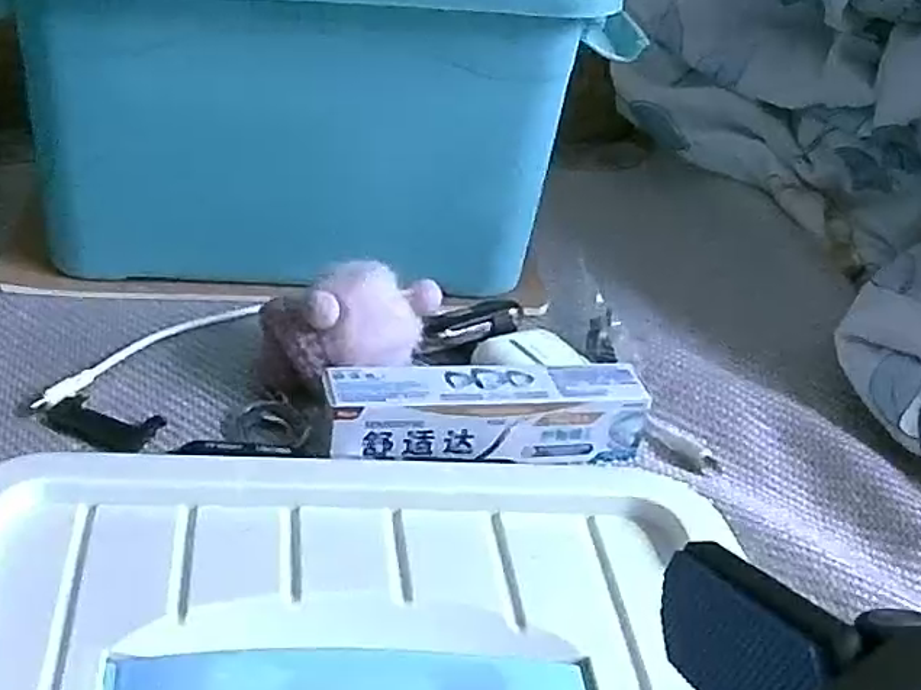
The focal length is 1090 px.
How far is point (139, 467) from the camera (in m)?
0.354
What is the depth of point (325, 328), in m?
0.401
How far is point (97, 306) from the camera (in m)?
0.476
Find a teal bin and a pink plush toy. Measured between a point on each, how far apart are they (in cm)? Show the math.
Teal bin: pixel (270, 77), depth ≈ 42.9 cm
Pink plush toy: pixel (358, 319), depth ≈ 40.3 cm
Gap in the image plane ≈ 10.2 cm
Depth gap = 42.9 - 40.3 = 2.6 cm
Total distance = √(gap in the image plane² + depth gap²) = √(10.2² + 2.6²) = 10.5 cm
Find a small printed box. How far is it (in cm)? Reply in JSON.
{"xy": [464, 412], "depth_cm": 38.4}
